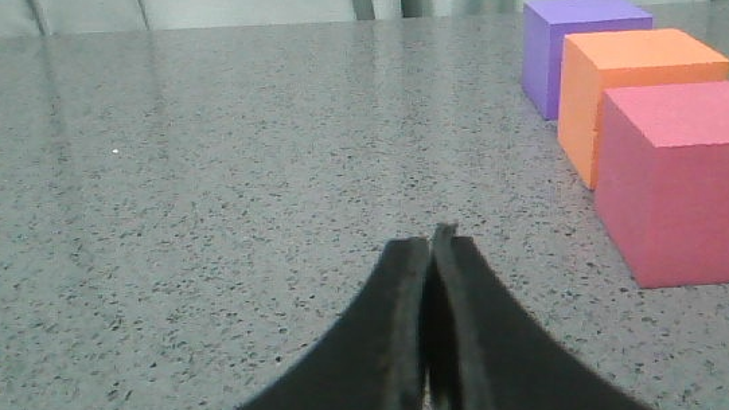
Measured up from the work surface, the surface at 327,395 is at 10.3 centimetres.
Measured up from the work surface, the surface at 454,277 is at 9.5 centimetres.
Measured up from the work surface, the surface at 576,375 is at 10.1 centimetres.
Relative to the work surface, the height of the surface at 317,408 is 10.4 centimetres.
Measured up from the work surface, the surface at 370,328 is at 9.9 centimetres.
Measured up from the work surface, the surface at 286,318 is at 0.0 centimetres.
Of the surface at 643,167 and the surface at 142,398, the surface at 643,167 is higher.
